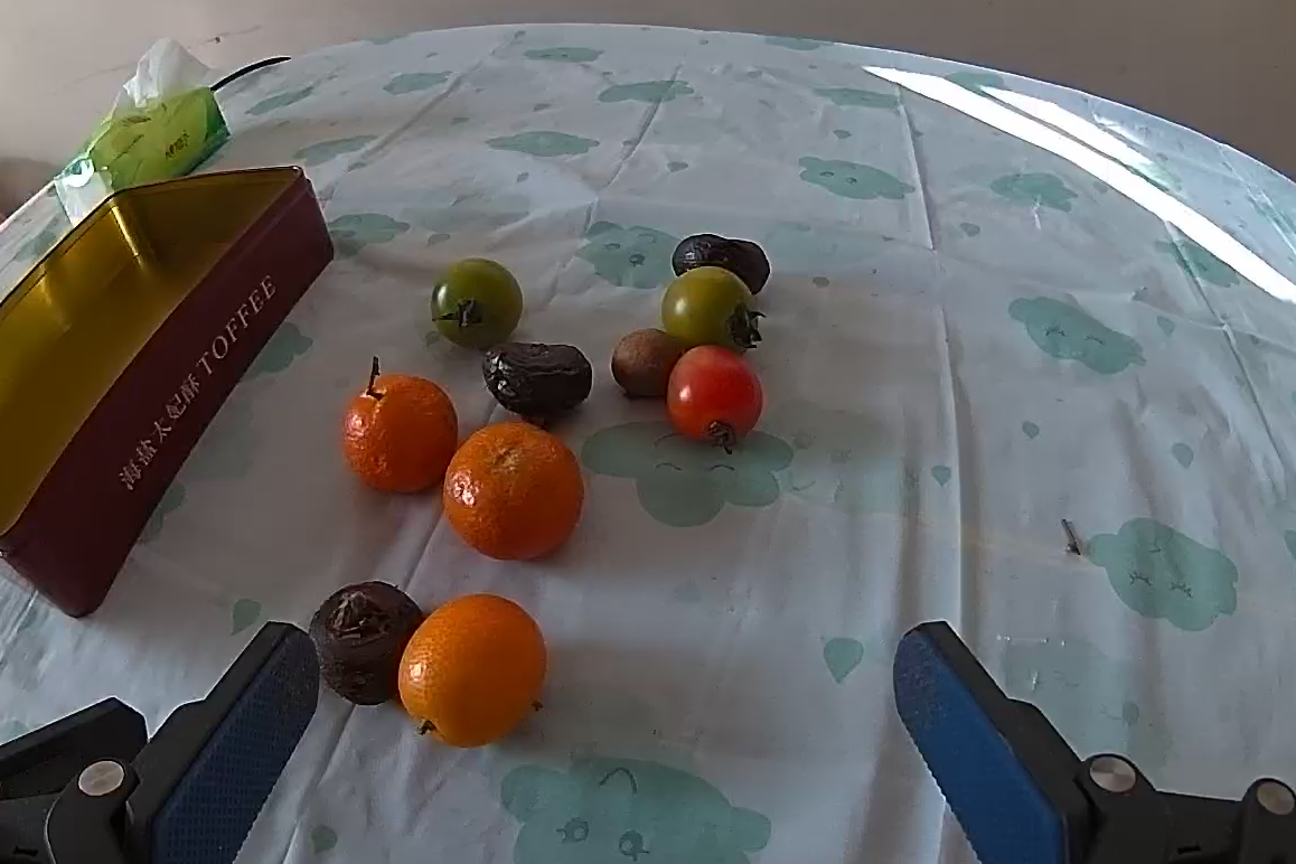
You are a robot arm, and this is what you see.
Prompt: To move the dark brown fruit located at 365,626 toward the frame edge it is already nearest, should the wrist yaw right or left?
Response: right

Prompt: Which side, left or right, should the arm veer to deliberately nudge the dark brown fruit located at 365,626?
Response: left

